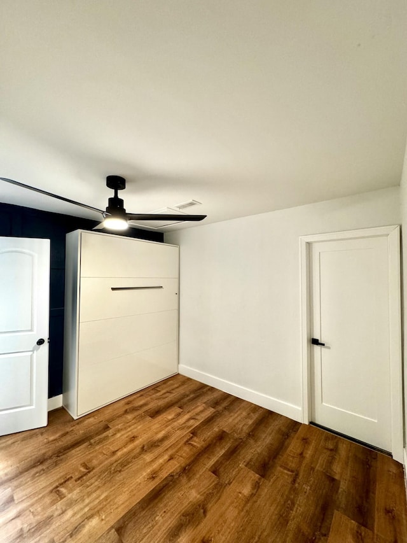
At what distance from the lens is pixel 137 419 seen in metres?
2.60

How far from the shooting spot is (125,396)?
307 centimetres

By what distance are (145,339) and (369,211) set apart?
10.5 ft

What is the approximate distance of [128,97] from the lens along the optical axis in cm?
103

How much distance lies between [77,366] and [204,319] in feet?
5.89

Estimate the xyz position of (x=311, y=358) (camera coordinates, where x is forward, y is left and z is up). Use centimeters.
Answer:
(254, -125, -100)

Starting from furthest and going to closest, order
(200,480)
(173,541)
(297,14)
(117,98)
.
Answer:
(200,480) > (173,541) > (117,98) > (297,14)

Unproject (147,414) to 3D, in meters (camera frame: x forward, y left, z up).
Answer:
(2.69, 0.68, -1.75)

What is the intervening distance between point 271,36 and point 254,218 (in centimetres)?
224

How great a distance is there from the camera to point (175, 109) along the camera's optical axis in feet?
3.63

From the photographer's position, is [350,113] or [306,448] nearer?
[350,113]

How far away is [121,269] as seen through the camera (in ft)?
9.96

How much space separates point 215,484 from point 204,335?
1864mm

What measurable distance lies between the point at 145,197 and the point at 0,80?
55.4 inches

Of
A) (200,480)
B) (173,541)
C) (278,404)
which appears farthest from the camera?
(278,404)

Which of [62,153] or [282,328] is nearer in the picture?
[62,153]

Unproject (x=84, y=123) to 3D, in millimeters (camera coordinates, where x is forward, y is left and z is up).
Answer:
(1196, 650, 804)

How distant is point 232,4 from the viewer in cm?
67

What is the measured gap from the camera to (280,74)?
0.91m

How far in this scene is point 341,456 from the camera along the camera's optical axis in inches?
80.9

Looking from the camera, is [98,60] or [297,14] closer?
[297,14]

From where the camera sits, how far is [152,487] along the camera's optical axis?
5.72 ft

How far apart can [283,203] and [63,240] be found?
2866 mm
